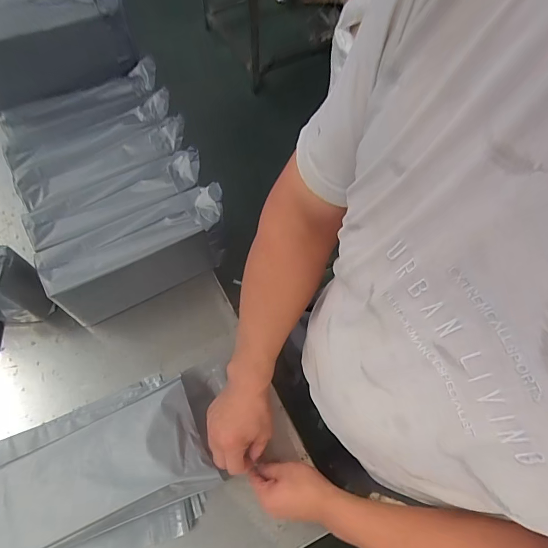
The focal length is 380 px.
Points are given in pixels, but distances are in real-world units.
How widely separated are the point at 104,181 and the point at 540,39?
0.646 meters

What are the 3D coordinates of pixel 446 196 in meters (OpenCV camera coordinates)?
(0.095, -0.041, 0.225)

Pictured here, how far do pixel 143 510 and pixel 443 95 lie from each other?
0.576 meters

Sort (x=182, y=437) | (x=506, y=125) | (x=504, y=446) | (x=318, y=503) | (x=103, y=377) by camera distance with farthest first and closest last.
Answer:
(x=103, y=377) > (x=182, y=437) > (x=318, y=503) > (x=504, y=446) > (x=506, y=125)

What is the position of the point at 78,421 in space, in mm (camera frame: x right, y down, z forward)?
(-338, 255, 594)

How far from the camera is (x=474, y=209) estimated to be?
21.2 cm

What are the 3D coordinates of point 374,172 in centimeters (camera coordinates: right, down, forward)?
(6.6, -6.6, 27.2)

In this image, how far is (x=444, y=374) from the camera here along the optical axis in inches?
10.25

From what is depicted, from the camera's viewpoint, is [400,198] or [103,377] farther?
[103,377]

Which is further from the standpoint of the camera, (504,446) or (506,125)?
(504,446)

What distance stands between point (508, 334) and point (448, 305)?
3.6 cm

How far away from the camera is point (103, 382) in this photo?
2.072 ft

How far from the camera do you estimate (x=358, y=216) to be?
29.4 cm

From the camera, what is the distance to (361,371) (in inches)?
13.09

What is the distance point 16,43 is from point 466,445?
94.4cm

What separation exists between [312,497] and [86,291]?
0.469 m

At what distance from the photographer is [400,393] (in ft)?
0.981

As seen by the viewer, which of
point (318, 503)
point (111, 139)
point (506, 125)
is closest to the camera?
point (506, 125)

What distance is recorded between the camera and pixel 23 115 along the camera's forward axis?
2.500 ft

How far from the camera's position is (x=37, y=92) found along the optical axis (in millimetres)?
833

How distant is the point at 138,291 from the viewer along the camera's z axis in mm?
677

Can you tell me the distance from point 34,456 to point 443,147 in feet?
1.979

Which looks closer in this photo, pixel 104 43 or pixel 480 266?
pixel 480 266
